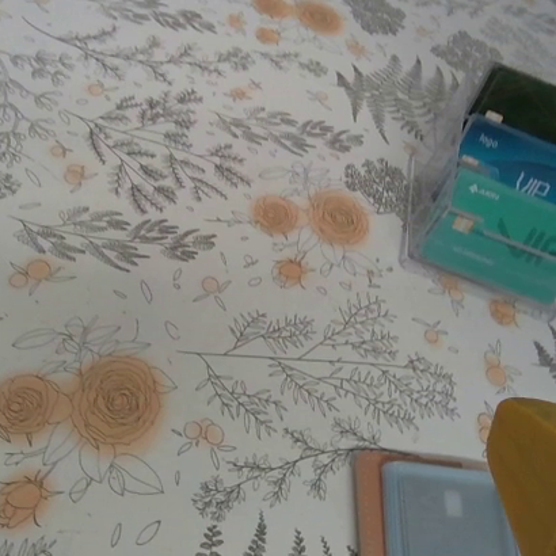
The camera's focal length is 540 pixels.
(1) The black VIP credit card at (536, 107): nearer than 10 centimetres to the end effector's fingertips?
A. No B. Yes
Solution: A. No
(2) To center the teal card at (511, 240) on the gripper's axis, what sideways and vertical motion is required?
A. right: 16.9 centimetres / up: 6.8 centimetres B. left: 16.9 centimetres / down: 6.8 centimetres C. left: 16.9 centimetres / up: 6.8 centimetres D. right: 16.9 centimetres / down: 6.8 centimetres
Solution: D. right: 16.9 centimetres / down: 6.8 centimetres
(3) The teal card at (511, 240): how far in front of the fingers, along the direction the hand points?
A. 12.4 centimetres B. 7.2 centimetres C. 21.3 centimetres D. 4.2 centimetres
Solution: C. 21.3 centimetres
